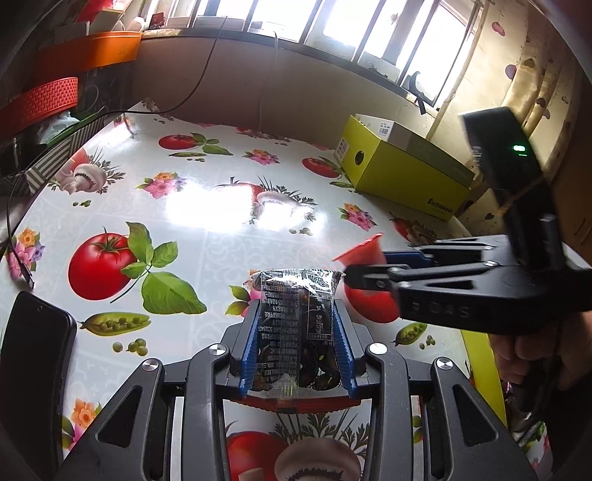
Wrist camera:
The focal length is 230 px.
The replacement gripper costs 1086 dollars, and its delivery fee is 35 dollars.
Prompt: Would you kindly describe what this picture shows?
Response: A gripper holds a shiny, partly clear packet over a table with a fruit-and-vegetable print, while a second gripper on the right holds a small red object near a yellow-green box, and a black phone lies on the left.

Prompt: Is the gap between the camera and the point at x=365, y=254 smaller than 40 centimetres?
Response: Yes

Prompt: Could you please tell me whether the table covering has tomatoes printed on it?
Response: Yes, the table covering has tomatoes printed on it.

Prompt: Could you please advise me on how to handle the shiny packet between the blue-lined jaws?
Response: Please grip the packet gently so that it doesn't tear or get crushed.

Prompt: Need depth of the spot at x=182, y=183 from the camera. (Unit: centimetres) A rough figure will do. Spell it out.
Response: Twenty-three centimetres

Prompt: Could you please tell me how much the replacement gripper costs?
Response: The replacement gripper costs 1086 dollars.

